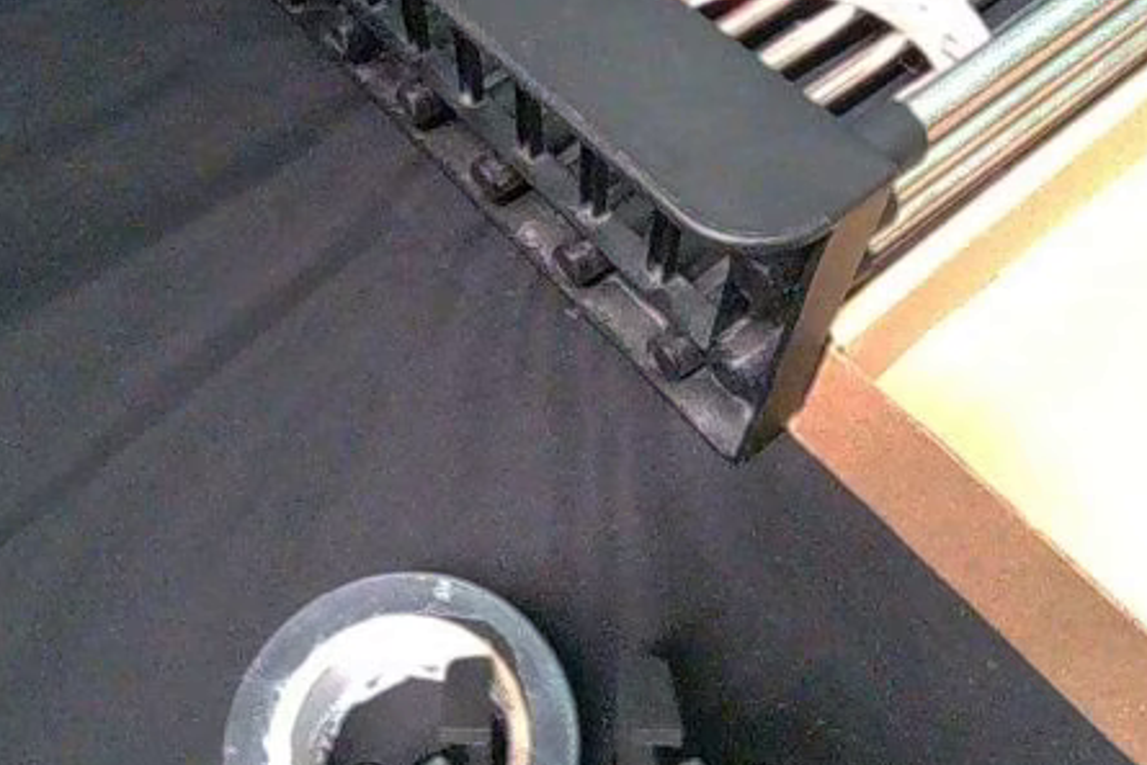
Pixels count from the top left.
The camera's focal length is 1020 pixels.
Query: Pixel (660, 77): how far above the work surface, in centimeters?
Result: 8.6 cm
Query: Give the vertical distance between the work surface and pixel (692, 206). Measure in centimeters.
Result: 8.6 cm
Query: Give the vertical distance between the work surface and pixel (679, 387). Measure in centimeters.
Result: 0.0 cm
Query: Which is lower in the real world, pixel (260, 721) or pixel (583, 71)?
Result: Pixel (260, 721)
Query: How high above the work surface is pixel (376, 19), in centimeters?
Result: 1.7 cm
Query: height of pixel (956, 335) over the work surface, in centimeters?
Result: 0.0 cm
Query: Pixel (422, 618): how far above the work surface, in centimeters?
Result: 1.8 cm
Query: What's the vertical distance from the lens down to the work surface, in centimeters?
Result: 19.8 cm
